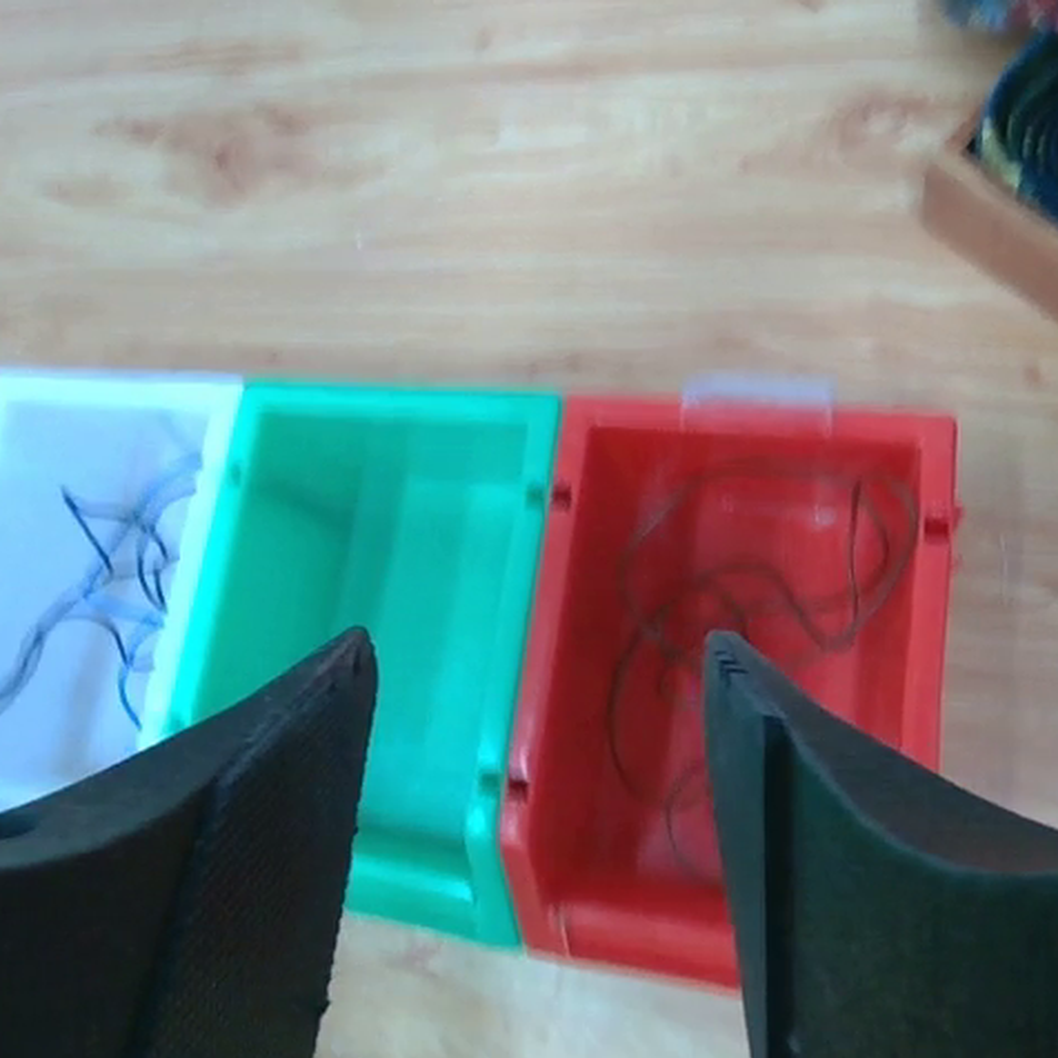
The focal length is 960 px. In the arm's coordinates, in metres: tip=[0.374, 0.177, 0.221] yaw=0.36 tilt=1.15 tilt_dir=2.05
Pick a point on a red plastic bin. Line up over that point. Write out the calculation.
Red plastic bin: pixel (723, 521)
Where the gripper would land: (721, 732)
Error right in the picture ≈ 0.005 m
Error up in the picture ≈ 0.077 m
Picture right, in the arm's axes = (cos(yaw), sin(yaw)) = (cos(0.36), sin(0.36)) = (0.936, 0.352)
Picture up, in the arm's axes = (-sin(yaw), cos(yaw)) = (-0.352, 0.936)
Move = error right × picture right + error up × picture up = 0.005 × (0.936, 0.352) + 0.077 × (-0.352, 0.936) = (-0.022, 0.074) m
Goal = tip + move = (0.374, 0.177) + (-0.022, 0.074) = (0.352, 0.251) m
Length of the move = √((-0.022)² + 0.074²) = 0.077 m
Lined up to begin with (within 0.02 m)? 0.077 ≥ 0.02, so no
